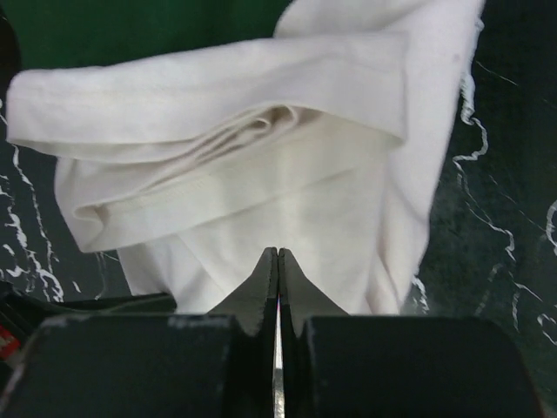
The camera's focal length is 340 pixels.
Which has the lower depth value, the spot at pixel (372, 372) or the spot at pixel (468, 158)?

That's the spot at pixel (372, 372).

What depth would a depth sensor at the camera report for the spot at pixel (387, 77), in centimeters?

15.9 cm.

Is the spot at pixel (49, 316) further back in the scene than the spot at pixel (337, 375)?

Yes.

